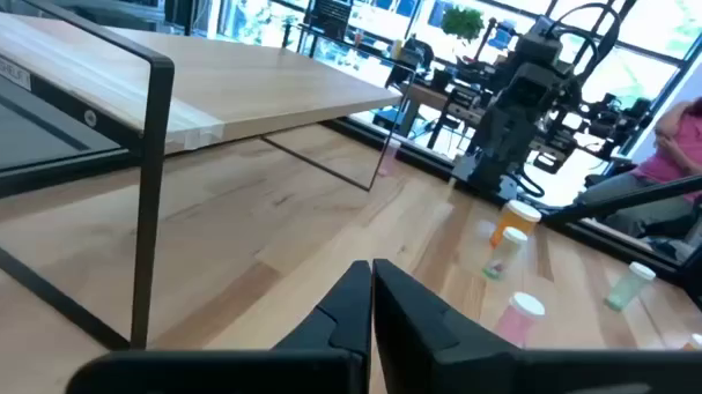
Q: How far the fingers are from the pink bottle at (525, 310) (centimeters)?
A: Something like 24.7 cm.
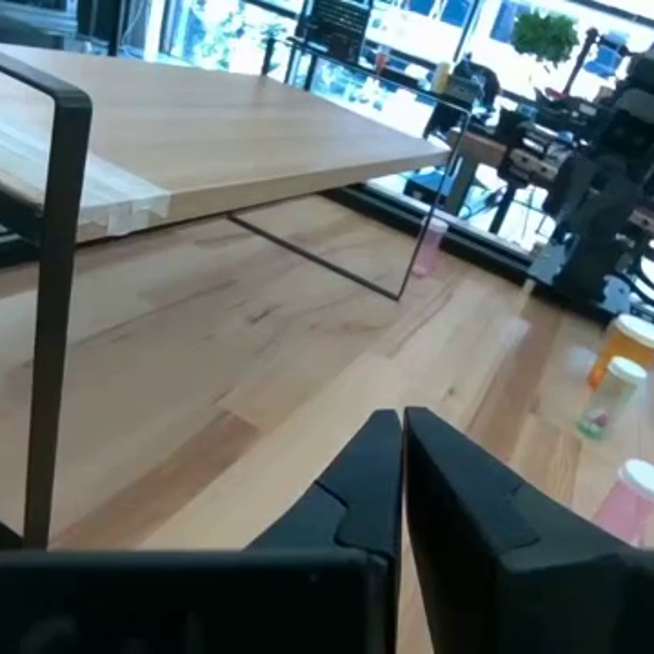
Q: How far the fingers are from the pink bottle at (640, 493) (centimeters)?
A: Something like 25.0 cm.
